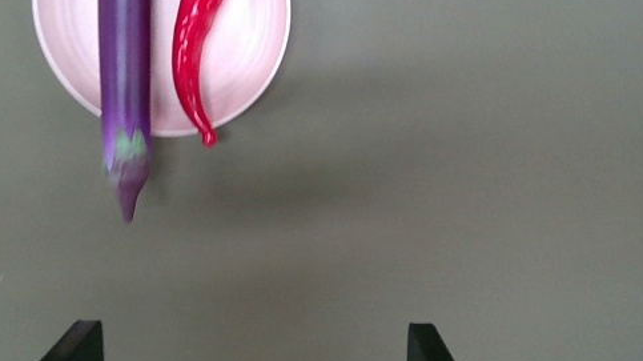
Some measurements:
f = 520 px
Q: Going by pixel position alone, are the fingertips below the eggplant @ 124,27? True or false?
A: True.
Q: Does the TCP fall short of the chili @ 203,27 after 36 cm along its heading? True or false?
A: False
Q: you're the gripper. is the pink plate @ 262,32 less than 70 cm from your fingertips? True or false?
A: True
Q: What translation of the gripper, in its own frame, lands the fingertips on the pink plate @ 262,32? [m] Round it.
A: It's 0.01 m left, 0.12 m up and 0.27 m forward.
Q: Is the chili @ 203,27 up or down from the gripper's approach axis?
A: In the gripper's own frame, pointing straight at the chili @ 203,27 requires the gripper to move up.
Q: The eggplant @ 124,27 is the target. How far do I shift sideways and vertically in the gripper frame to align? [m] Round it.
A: In the gripper's own frame, pointing the fingers straight at the eggplant @ 124,27 calls for a shift of 0.11 m left and 0.12 m up.
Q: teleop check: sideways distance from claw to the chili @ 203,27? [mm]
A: 59 mm left, more or less.
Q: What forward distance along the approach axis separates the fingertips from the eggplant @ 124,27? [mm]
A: About 230 mm, forward only.
